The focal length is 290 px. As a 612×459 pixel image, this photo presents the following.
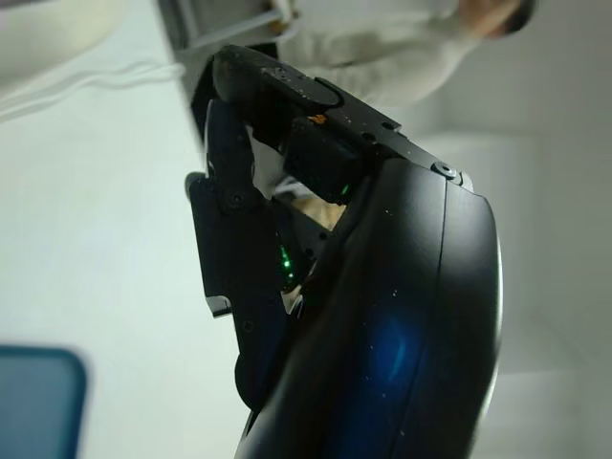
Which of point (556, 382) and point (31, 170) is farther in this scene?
point (556, 382)

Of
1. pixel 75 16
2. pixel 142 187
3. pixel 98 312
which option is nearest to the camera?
pixel 75 16

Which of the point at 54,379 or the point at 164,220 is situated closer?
the point at 54,379

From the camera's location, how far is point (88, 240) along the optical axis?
0.890 ft

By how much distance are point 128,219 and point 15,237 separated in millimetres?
112

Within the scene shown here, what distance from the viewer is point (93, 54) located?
0.305 m

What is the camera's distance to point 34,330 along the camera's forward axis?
0.216 m

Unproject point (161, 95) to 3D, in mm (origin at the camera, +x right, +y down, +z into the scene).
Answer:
(-191, -183, 406)

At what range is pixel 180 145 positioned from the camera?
440 millimetres

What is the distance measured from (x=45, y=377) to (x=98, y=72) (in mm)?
298

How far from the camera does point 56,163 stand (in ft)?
0.831

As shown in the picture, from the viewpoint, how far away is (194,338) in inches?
15.91

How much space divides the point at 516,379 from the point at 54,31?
468.2cm

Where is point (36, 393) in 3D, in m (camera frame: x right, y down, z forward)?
(-0.191, 0.125, 0.206)

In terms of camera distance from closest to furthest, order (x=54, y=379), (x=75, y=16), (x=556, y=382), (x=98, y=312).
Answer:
(x=75, y=16) → (x=54, y=379) → (x=98, y=312) → (x=556, y=382)

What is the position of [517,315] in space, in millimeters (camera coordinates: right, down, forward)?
(2593, 1056, 3327)

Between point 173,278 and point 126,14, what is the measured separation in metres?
0.342

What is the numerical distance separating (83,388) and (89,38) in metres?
0.266

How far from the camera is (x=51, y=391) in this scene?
215 millimetres

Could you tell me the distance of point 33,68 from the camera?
0.323ft

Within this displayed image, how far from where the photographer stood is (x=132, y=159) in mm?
341

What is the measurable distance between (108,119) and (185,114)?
161 mm

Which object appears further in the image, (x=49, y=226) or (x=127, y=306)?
(x=127, y=306)
